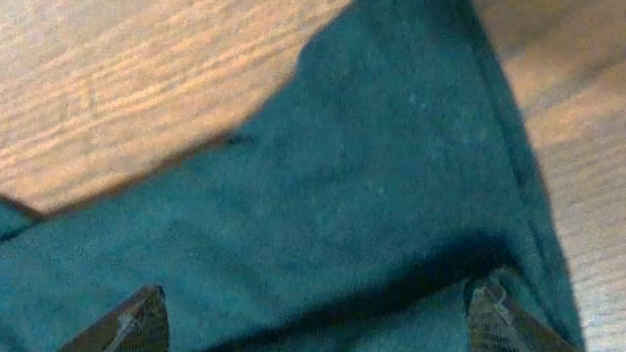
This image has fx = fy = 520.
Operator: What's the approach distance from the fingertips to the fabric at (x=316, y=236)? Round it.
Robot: Roughly 12cm
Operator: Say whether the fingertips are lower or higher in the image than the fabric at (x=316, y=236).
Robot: Lower
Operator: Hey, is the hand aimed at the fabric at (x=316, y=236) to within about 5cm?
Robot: Nope
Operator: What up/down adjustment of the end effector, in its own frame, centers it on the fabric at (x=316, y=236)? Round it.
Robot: 7cm down
